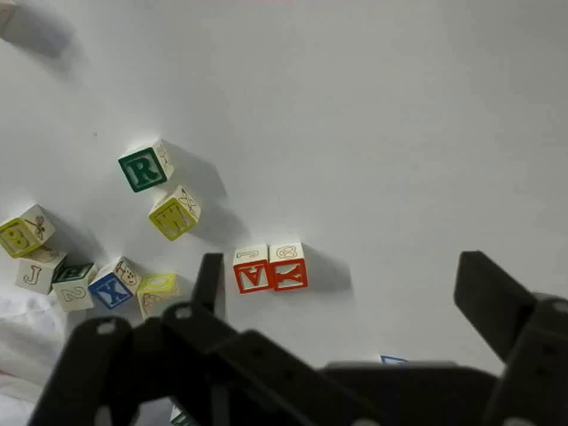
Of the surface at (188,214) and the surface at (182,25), the surface at (188,214) is higher.
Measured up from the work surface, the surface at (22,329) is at 3.7cm.
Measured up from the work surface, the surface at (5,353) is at 6.7cm.
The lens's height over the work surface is 35.5cm.
